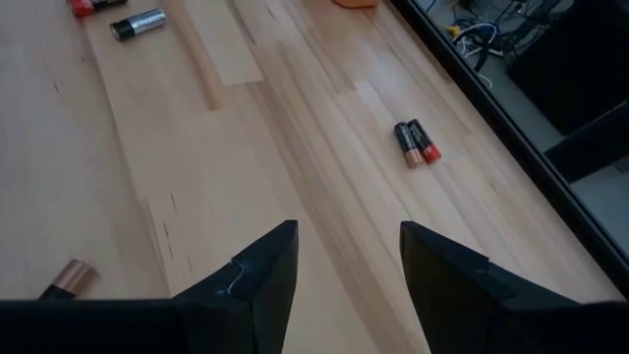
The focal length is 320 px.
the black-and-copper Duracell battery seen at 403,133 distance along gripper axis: 8.7 in.
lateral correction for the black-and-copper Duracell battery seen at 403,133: Right.
